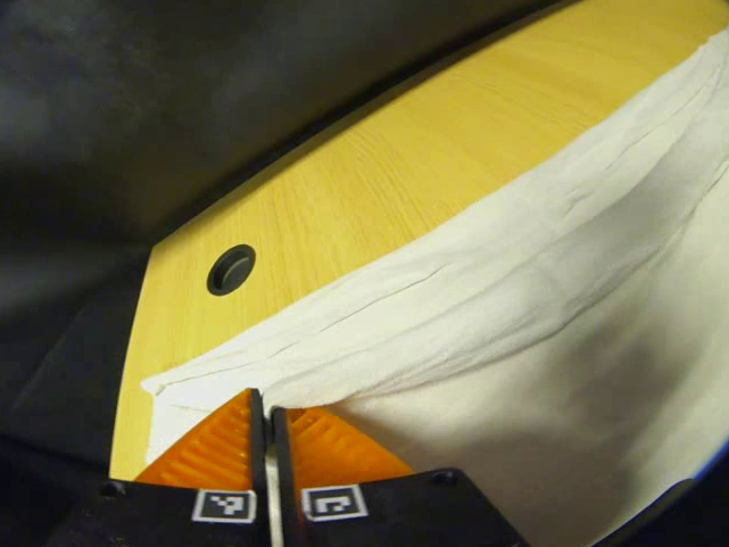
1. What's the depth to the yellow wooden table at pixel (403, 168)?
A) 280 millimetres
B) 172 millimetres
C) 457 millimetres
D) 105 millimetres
A
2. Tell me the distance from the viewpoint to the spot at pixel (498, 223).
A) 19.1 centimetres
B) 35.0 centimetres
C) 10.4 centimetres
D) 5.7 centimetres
A
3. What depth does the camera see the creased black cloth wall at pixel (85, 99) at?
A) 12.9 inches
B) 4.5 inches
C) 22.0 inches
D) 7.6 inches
D
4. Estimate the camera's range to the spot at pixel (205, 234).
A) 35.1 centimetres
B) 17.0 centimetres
A
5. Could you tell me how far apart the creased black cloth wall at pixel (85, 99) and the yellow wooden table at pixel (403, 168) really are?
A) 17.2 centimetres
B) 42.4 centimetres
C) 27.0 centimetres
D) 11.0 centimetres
C
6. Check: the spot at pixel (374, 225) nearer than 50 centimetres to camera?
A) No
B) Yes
B
